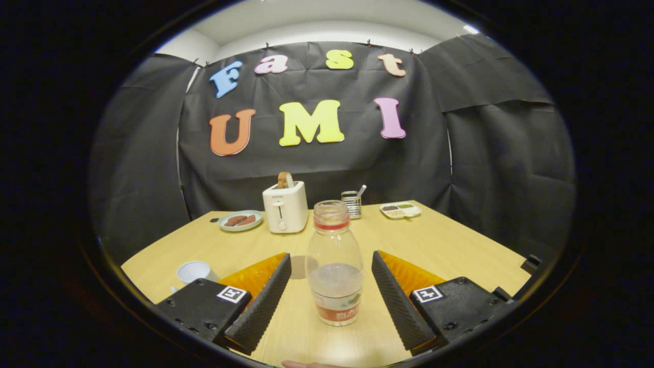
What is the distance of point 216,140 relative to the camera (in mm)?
787

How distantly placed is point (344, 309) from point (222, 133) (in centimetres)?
107.2

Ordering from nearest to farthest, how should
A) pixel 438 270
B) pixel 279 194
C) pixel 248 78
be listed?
pixel 438 270 → pixel 279 194 → pixel 248 78

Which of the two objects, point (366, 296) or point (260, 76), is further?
point (260, 76)

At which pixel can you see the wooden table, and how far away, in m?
(450, 245), 0.339 m

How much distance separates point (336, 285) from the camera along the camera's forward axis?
0.135 m

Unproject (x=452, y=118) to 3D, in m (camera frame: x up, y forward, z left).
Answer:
(0.528, 0.771, -0.781)

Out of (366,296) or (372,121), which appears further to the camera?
(372,121)

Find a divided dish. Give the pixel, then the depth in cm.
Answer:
(400,209), 63.5 cm

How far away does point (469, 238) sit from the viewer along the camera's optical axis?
0.339 m

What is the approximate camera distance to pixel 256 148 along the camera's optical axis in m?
0.809

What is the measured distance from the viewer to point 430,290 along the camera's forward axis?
0.206 feet

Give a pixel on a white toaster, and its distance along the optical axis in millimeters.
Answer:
(285, 206), 495 millimeters

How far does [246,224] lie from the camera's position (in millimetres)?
532

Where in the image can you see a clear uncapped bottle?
(334, 266)

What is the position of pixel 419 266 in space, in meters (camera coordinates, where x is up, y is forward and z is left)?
(-0.186, 0.289, -0.187)

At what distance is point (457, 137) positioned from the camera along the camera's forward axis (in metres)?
0.783

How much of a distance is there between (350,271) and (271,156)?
807mm

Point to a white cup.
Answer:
(193, 271)

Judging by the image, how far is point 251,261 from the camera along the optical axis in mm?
339

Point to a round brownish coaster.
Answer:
(298, 268)

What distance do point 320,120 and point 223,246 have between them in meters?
0.792

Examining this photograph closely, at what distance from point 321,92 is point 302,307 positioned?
1058 mm
